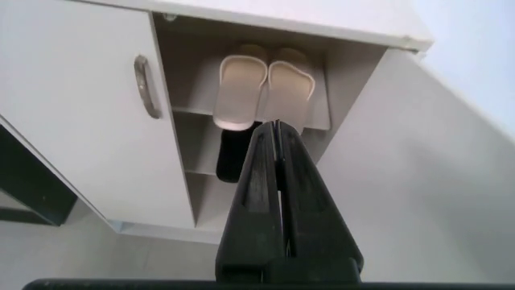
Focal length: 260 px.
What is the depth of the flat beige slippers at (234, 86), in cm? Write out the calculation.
Real size ≈ 8.6 cm
Opposite edges: (219, 84), (260, 90)
Apparent size = sqrt((260 - 219)^2 + (90 - 84)^2) = 41 px
Depth = focal length * real size / apparent size = 260 * 8.6 / 41 = 54.5 cm
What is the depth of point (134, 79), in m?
0.401
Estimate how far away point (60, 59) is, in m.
0.376
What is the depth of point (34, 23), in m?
0.339
